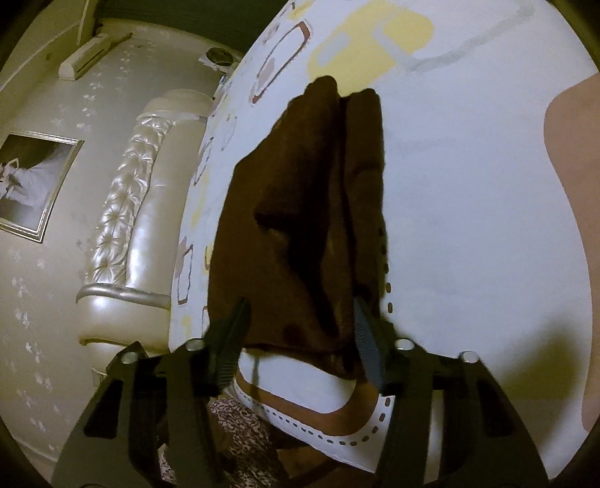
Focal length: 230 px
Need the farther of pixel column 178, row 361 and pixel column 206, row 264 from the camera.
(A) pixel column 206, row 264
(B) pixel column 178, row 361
(A) pixel column 206, row 264

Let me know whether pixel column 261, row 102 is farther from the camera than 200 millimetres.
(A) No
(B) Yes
(B) Yes

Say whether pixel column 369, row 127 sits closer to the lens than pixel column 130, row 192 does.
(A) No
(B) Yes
(B) Yes

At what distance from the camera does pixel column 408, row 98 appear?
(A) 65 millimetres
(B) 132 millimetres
(B) 132 millimetres

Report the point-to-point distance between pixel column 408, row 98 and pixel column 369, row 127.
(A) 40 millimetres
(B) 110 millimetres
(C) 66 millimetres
(A) 40 millimetres

